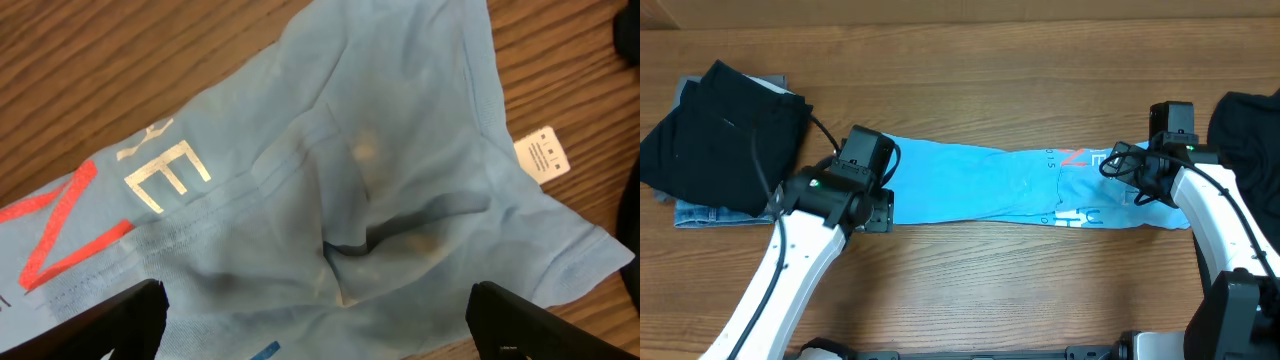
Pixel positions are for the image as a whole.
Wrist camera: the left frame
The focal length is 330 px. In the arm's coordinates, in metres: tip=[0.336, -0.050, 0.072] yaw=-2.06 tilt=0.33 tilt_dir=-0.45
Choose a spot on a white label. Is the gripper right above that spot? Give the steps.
White label: pixel (540, 153)
Going straight down, the gripper lands at: (318, 238)
Error right in the image ≈ 0.116 m
Error up in the image ≈ 0.040 m
Image right, in the arm's axes = (cos(yaw), sin(yaw)) = (cos(-2.06), sin(-2.06)) = (-0.470, -0.883)
Image up, in the arm's axes = (-sin(yaw), cos(yaw)) = (0.883, -0.470)
Move = error right × image right + error up × image up = 0.116 × (-0.470, -0.883) + 0.040 × (0.883, -0.470) = (-0.019, -0.121) m
Target = tip + move = (0.336, -0.050) + (-0.019, -0.121) = (0.317, -0.171) m
Distance to move = √((-0.019)² + (-0.121)²) = 0.122 m
Lined up (within 0.02 m)? 0.122 ≥ 0.02, so no
